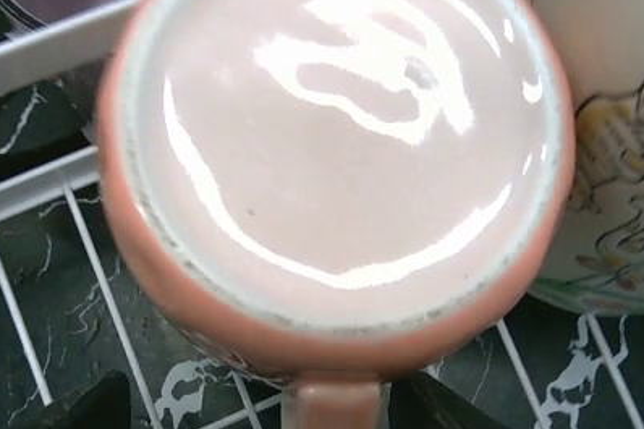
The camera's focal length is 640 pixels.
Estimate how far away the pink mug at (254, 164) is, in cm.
10.2
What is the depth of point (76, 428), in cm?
10.4
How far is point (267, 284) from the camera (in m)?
0.096
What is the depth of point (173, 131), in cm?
9.8
